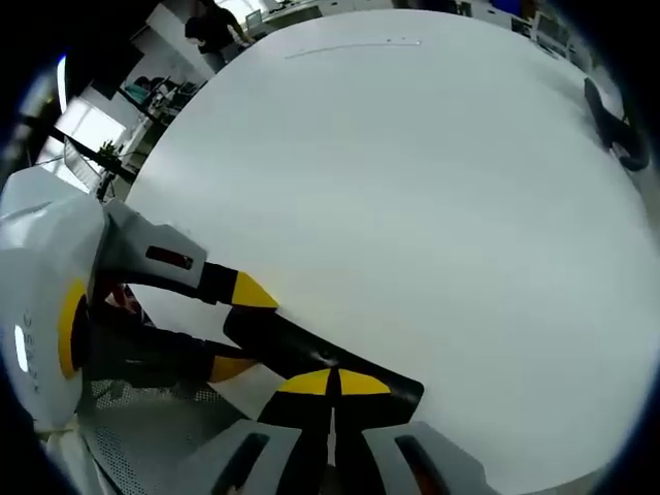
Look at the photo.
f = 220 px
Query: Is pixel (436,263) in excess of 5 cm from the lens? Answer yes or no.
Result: yes
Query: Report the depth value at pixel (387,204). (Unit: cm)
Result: roughly 15.5 cm
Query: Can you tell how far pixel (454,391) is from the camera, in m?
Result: roughly 0.108 m
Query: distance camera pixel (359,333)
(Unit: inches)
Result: roughly 5.5 in
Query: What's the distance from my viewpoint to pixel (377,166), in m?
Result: roughly 0.166 m
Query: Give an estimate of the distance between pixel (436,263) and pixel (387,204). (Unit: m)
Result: roughly 0.057 m
